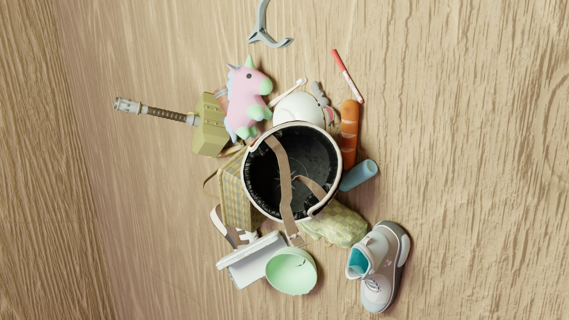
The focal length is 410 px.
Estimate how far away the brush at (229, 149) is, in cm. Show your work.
Edges: (217, 157), (243, 140)
Real span parallel to the image plane ≈ 10.2 cm
Span in pixels = √((243 − 217)² + (157 − 140)²) = 31 px
Depth = focal length × real span ÷ span in pixels = 410 × 10.2 ÷ 31 = 134.9 cm
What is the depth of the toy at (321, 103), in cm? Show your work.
Edges: (313, 81), (333, 123)
Real span parallel to the image plane ≈ 11.0 cm
Span in pixels = √((333 − 313)² + (123 − 81)²) = 47 px
Depth = focal length × real span ÷ span in pixels = 410 × 11.0 ÷ 47 = 96.0 cm
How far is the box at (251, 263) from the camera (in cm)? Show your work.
Edges: (218, 269), (280, 234)
Real span parallel to the image plane ≈ 21.4 cm
Span in pixels = √((280 − 218)² + (269 − 234)²) = 71 px
Depth = focal length × real span ÷ span in pixels = 410 × 21.4 ÷ 71 = 123.6 cm
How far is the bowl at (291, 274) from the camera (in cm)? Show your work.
Edges: (265, 270), (317, 270)
Real span parallel to the image plane ≈ 14.9 cm
Span in pixels = 317 − 265 = 52 px
Depth = focal length × real span ÷ span in pixels = 410 × 14.9 ÷ 52 = 117.5 cm
